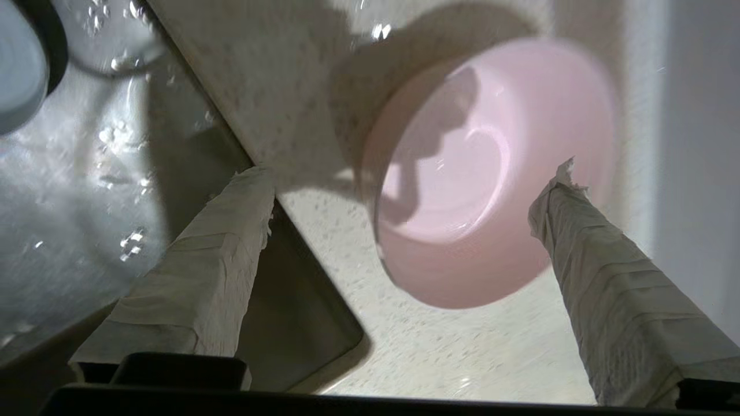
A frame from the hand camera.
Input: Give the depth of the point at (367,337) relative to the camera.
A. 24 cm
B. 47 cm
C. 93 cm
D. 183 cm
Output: A
